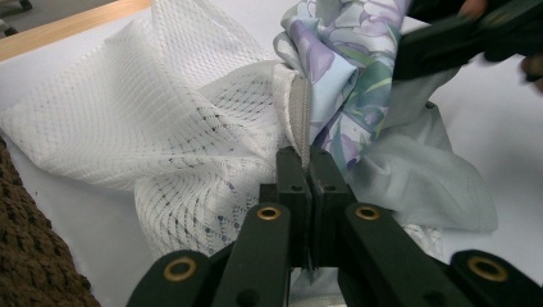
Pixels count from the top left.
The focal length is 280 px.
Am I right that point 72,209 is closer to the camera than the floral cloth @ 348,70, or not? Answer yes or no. no
